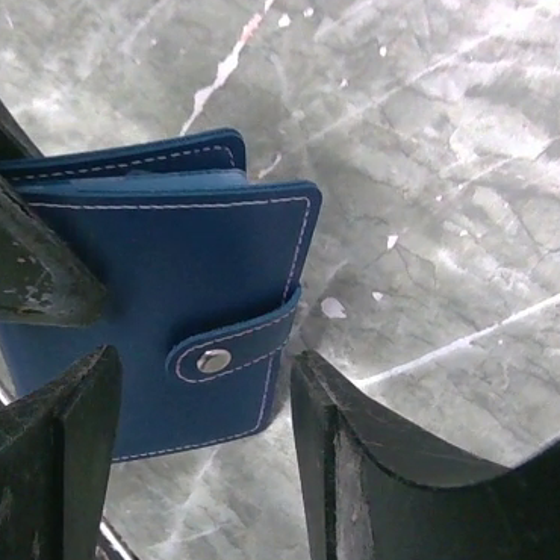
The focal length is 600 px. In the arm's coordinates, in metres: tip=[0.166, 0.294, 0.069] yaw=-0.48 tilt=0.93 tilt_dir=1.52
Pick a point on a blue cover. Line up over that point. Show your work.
Blue cover: pixel (197, 250)
Spot straight below the gripper: (240, 347)
Error right in the picture ≈ -0.001 m
Error up in the picture ≈ 0.026 m
Picture right, in the arm's axes = (cos(yaw), sin(yaw)) = (cos(-0.48), sin(-0.48)) = (0.887, -0.462)
Picture up, in the arm's axes = (-sin(yaw), cos(yaw)) = (0.462, 0.887)
Move = error right * picture right + error up * picture up = -0.001 * (0.887, -0.462) + 0.026 * (0.462, 0.887) = (0.011, 0.024) m
Target = tip + move = (0.166, 0.294) + (0.011, 0.024) = (0.177, 0.318) m
Length of the move = sqrt(0.011^2 + 0.024^2) = 0.026 m
Lined up before moving (within 0.02 m)? 0.026 >= 0.02, so no
